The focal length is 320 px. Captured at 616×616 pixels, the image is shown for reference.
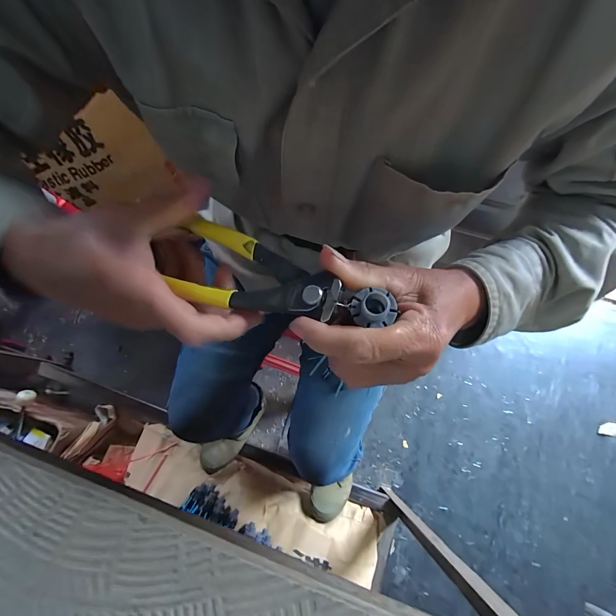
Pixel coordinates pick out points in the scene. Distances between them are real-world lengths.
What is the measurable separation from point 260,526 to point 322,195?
750 mm

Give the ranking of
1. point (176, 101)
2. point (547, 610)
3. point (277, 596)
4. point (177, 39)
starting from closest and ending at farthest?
point (177, 39), point (176, 101), point (277, 596), point (547, 610)

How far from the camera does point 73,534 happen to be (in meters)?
0.234

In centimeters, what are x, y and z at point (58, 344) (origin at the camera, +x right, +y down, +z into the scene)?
(-81.0, 11.8, 102.2)

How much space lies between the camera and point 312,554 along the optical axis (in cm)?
68.1

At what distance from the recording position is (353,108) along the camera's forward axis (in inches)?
6.57

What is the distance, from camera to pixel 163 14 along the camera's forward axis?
15.6cm

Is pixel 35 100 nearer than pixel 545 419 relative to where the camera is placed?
Yes

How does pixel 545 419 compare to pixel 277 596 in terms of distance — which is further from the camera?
pixel 545 419

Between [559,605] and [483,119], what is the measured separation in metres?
1.140

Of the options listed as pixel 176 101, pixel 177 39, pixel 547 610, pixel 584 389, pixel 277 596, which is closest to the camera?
pixel 177 39

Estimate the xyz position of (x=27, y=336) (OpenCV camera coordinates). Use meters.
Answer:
(-0.908, 0.093, 1.023)

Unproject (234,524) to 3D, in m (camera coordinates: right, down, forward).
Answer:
(-0.159, 0.470, 0.686)

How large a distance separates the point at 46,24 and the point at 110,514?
12.70 inches

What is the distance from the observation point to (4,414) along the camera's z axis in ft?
2.677

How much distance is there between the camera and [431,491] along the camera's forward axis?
0.875m

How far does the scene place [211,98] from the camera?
0.607ft

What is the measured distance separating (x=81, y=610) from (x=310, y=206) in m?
0.328

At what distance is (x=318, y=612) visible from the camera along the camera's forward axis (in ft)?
0.693

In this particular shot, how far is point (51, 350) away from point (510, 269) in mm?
1253

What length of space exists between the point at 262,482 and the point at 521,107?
84.3 cm

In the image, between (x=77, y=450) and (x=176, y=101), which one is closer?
(x=176, y=101)

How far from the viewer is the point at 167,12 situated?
15.5cm
